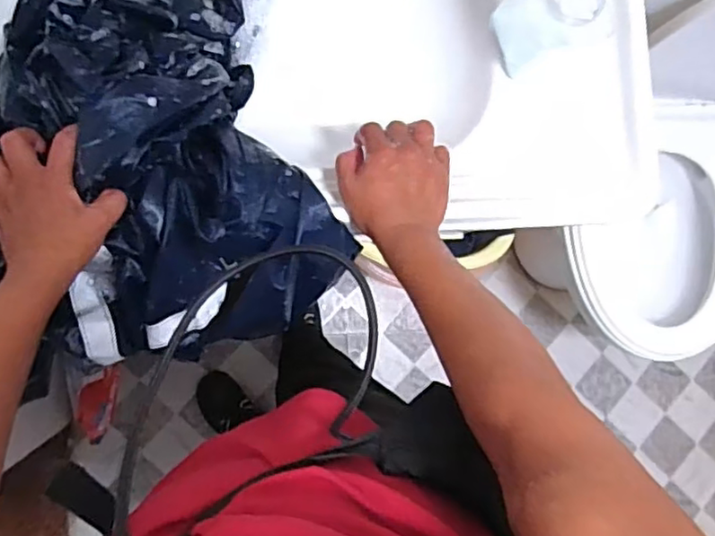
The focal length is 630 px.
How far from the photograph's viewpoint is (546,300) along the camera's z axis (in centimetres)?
149.8

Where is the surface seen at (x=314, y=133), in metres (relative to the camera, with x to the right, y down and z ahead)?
(-0.049, -0.155, 0.703)

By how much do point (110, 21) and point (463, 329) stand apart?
442mm

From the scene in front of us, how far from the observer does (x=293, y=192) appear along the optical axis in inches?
21.32

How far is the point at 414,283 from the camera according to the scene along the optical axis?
496 mm

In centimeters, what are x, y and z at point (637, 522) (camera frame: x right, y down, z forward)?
(11.8, 10.6, 27.6)

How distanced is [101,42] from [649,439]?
148.8cm

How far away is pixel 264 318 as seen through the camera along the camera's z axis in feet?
1.901

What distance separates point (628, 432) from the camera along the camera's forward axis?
5.015ft

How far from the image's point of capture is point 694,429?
155.6 cm

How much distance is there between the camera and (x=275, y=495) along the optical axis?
365 millimetres

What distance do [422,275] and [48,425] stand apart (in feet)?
3.354

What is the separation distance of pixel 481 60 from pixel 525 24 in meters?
0.072

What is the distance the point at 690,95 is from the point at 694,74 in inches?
1.65

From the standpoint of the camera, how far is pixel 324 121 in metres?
0.728

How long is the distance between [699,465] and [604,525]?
59.31 inches

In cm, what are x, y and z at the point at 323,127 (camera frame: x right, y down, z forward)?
(-3.9, -16.4, 71.4)

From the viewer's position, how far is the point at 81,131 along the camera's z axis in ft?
1.626
